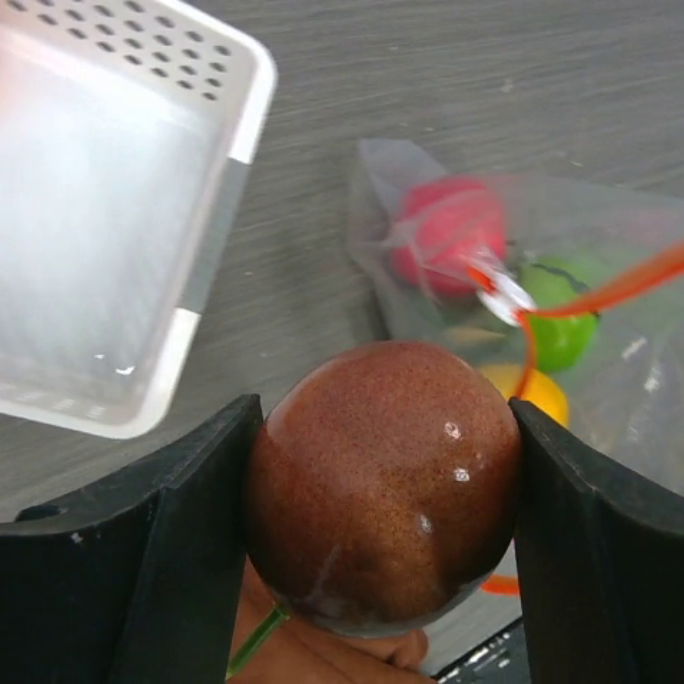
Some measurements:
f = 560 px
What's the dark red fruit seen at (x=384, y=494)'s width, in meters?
0.055 meters
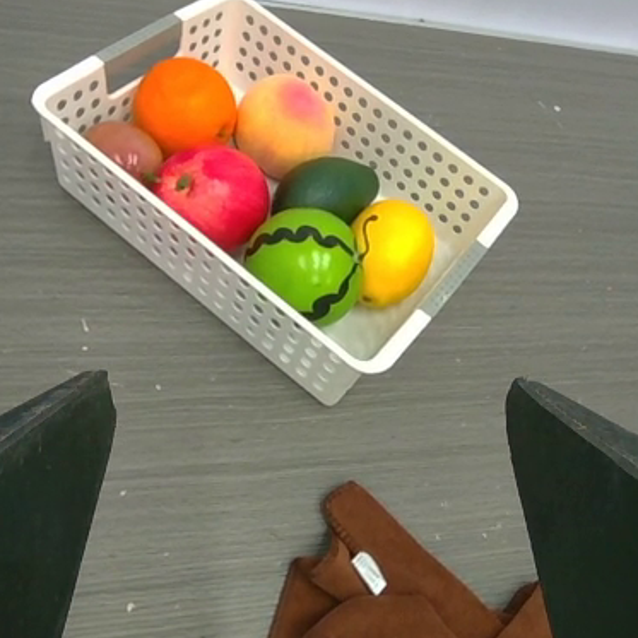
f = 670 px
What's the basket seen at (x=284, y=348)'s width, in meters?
0.296 meters
